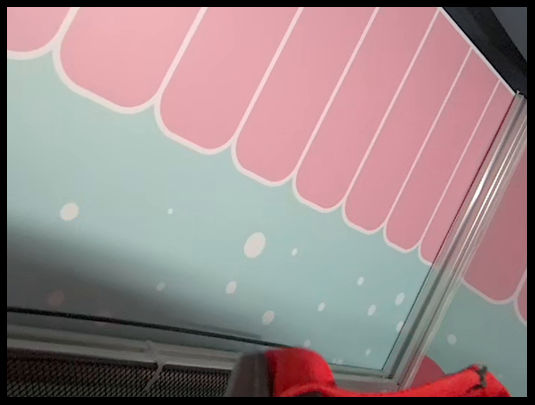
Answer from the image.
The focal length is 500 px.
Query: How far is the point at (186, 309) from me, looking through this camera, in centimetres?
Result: The camera is 59 centimetres from the point at (186, 309).
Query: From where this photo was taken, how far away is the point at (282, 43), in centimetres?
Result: 53 centimetres.
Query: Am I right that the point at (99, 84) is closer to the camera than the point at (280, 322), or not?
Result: yes
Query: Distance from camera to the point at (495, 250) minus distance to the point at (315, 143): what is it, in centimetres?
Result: It's 22 centimetres farther away.
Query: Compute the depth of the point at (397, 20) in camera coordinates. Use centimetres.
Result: 62 centimetres, roughly.
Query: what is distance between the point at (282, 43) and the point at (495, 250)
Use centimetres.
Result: 53 centimetres
